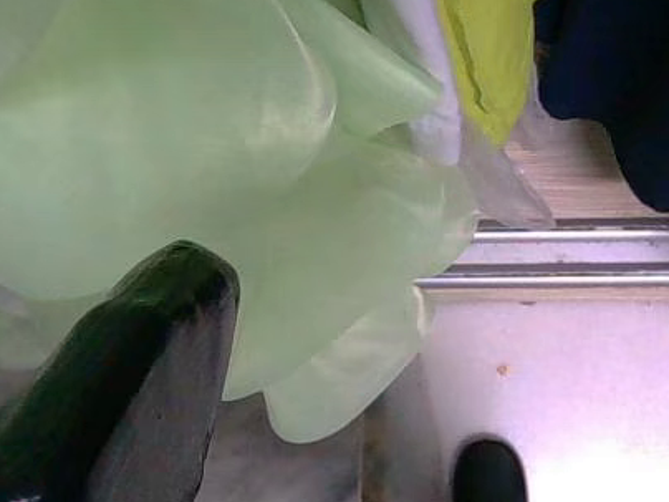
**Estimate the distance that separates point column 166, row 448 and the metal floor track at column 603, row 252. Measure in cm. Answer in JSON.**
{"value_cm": 53.6}

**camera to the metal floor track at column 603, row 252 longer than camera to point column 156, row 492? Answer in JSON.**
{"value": true}

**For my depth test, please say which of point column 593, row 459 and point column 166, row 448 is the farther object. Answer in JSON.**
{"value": "point column 593, row 459"}

